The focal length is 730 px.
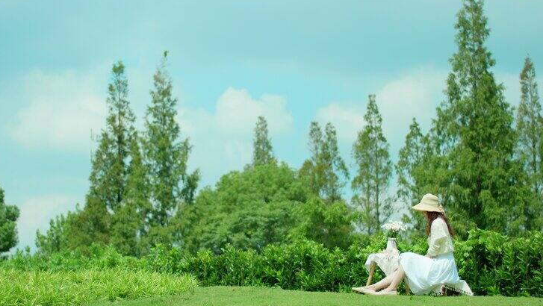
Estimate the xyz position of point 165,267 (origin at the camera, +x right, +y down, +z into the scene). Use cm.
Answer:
(-257, 278, 1763)

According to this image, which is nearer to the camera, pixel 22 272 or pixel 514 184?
pixel 22 272

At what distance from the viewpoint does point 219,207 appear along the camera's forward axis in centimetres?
4929

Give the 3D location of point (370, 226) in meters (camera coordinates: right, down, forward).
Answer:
(4.84, 3.61, 35.69)

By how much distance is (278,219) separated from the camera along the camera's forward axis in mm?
46709

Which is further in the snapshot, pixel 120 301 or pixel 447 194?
pixel 447 194

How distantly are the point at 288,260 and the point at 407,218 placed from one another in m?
16.7

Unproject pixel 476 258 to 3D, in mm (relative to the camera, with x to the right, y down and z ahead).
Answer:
(4047, 2082, 14317)

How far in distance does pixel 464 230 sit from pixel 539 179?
8.42 meters

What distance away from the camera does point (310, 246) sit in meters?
15.9

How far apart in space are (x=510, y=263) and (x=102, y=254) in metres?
10.7

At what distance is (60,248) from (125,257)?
25.4m

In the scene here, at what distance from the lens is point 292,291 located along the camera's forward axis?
13103 millimetres

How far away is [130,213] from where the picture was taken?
36301mm

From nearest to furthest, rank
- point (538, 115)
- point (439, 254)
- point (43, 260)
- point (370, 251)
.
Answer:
point (439, 254)
point (370, 251)
point (43, 260)
point (538, 115)

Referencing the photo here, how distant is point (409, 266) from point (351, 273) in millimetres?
3780

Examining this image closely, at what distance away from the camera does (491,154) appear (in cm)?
2961

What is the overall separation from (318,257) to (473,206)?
15.5 metres

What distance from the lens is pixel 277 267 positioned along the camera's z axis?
1614 cm

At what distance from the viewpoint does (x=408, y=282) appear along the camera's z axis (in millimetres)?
11824

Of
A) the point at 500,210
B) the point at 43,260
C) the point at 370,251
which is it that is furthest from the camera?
the point at 500,210

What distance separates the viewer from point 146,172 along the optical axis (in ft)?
122
